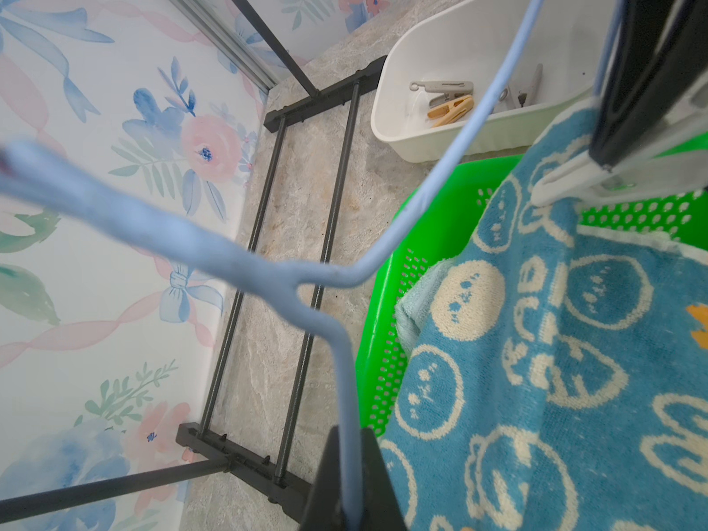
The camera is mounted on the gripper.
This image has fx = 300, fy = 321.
Which one is closer up, point (222, 205) or point (607, 292)? Point (607, 292).
Point (87, 502) — depth? Around 28.5 cm.
Tell me how far into the scene point (707, 300) sits, measured from the camera. Around 15.4 cm.
Would point (492, 181) be farther from the viewpoint than point (145, 346)? Answer yes or no. No.
Does the gap between the lens and point (499, 361) exceed 7 cm? Answer yes or no. Yes.
